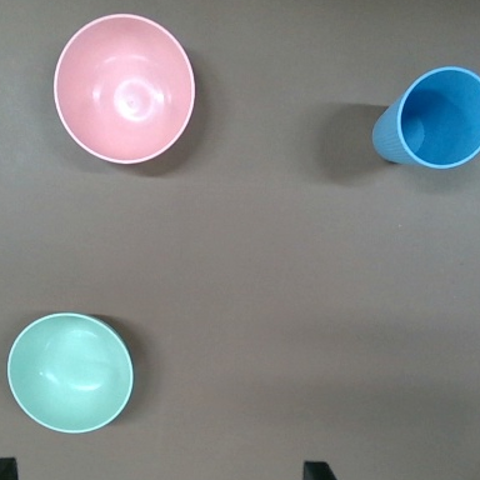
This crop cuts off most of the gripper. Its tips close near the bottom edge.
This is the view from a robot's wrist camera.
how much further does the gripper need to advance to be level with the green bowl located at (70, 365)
39.5 centimetres
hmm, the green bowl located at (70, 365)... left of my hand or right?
Left
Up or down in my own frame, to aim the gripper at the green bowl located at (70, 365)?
Down
